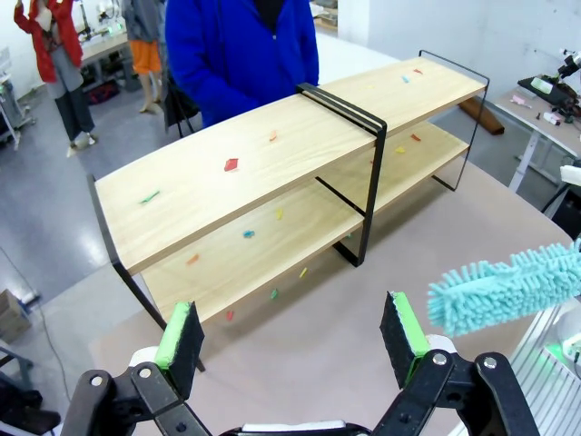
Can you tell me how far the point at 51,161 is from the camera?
240.9 centimetres

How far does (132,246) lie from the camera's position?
34.5 cm

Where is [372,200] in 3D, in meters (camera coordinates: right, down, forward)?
(0.146, -0.040, 0.572)

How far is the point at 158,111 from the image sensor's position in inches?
107.99

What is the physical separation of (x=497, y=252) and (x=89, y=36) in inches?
168.89

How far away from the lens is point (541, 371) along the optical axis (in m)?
0.62

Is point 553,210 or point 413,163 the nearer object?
point 413,163

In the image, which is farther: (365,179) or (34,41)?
(34,41)

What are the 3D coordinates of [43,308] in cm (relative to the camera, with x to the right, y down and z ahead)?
(-137.6, 47.5, 142.4)

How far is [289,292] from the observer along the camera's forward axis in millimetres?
692

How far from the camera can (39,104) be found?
11.322 feet

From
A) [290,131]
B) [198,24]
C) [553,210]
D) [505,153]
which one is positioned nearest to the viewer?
[290,131]

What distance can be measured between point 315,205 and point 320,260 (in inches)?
6.27

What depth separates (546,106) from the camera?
1490 mm

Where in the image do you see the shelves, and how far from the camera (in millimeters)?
(300, 145), 464 millimeters

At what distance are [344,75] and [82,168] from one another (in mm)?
2137

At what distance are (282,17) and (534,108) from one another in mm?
1630

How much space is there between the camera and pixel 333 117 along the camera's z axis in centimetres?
51.6
